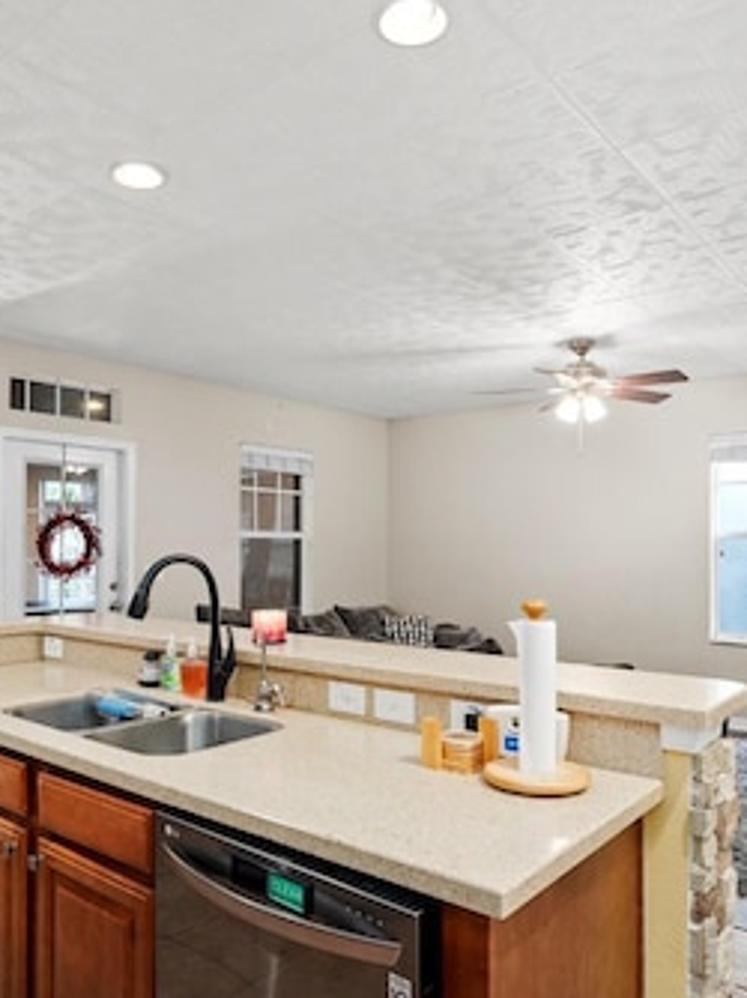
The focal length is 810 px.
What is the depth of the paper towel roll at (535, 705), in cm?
162.4
